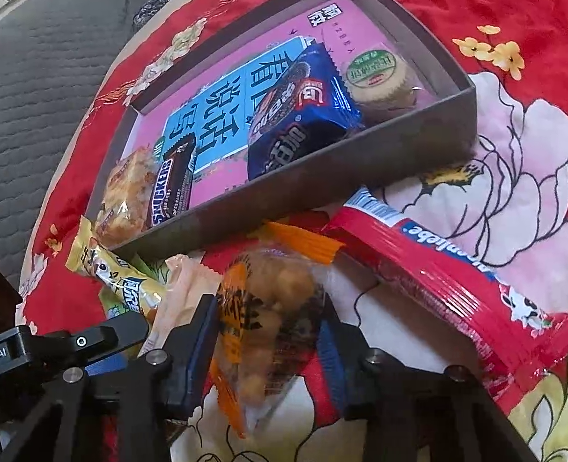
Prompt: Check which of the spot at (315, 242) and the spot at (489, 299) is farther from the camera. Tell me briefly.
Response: The spot at (315, 242) is the more distant one.

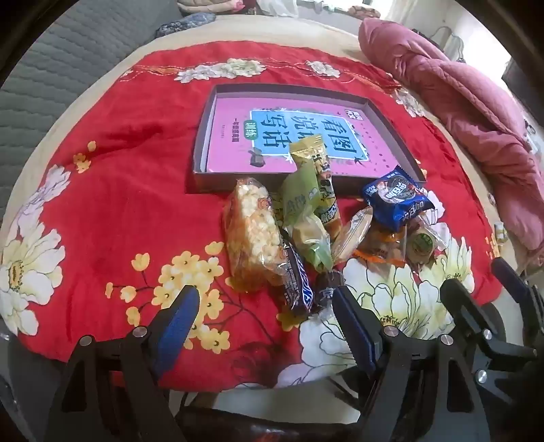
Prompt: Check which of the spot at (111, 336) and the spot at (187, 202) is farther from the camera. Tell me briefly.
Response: The spot at (187, 202) is the more distant one.

